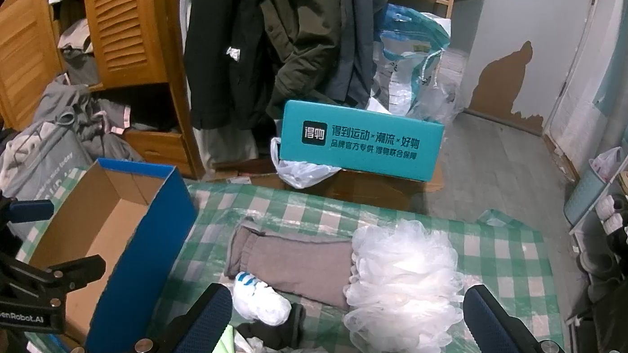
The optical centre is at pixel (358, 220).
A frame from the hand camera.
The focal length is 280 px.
Question: Using a camera-centered coordinate system with x right, y down, z forward, where is the teal shoebox, in mm?
Answer: (24, -146, 568)

